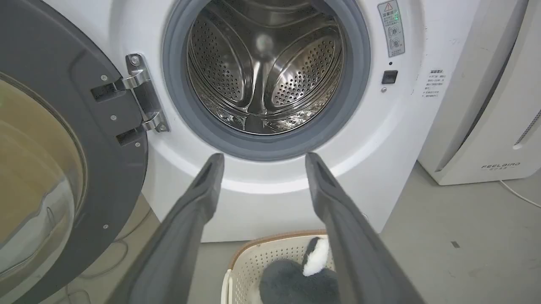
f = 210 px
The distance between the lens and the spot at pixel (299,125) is 47 centimeters.
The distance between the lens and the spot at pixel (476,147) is 63 centimeters.
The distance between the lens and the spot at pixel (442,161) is 73 centimeters.
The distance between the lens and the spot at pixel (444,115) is 69 centimeters.
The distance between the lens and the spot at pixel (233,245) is 63 centimeters.
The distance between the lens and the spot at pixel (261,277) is 48 centimeters.
